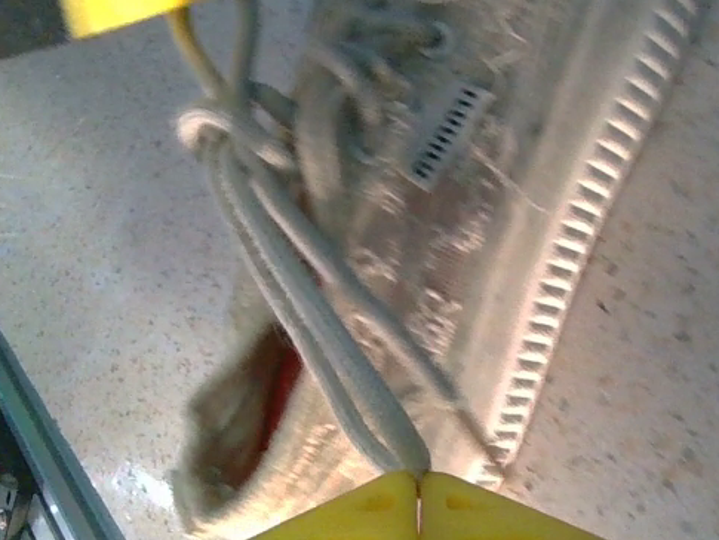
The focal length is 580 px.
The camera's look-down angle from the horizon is 46 degrees.
